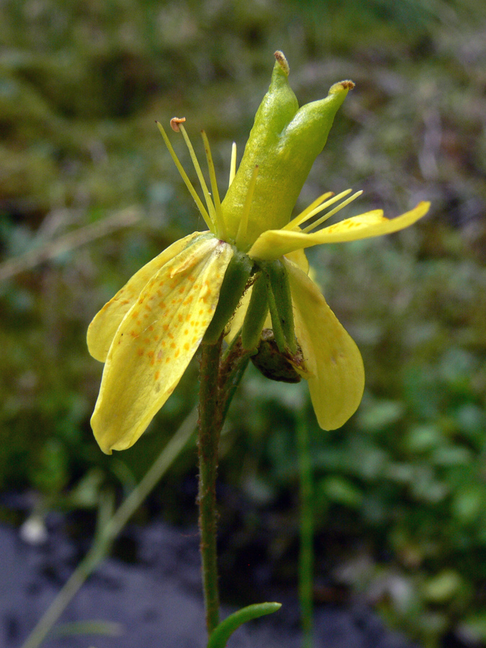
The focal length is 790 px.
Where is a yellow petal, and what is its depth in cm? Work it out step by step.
Location: (158, 342)
Edge pixels: (101, 448), (214, 238)
Size in pixels = √((214 - 101)² + (448 - 238)²) = 238 px
Actual size ≈ 1.4 cm
Distance = focal length · actual size / size in pixels = 790 · 1.4 / 238 = 4.6 cm
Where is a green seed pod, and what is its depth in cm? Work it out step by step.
Location: (279, 155)
Edge pixels: (238, 246), (335, 83)
Size in pixels = √((335 - 238)² + (246 - 83)²) = 190 px
Actual size ≈ 1.1 cm
Distance = focal length · actual size / size in pixels = 790 · 1.1 / 190 = 4.6 cm
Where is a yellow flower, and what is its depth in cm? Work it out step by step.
Location: (249, 242)
Edge pixels: (108, 452), (350, 83)
Size in pixels = √((350 - 108)² + (452 - 83)²) = 441 px
Actual size ≈ 2.6 cm
Distance = focal length · actual size / size in pixels = 790 · 2.6 / 441 = 4.7 cm
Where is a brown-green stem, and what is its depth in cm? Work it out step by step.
Location: (209, 442)
Edge pixels: (209, 634), (222, 336)
Size in pixels = √((222 - 209)² + (634 - 336)²) = 298 px
Actual size ≈ 1.7 cm
Distance = focal length · actual size / size in pixels = 790 · 1.7 / 298 = 4.5 cm
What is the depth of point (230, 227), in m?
0.048
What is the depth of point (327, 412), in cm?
4.9
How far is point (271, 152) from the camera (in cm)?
4.7
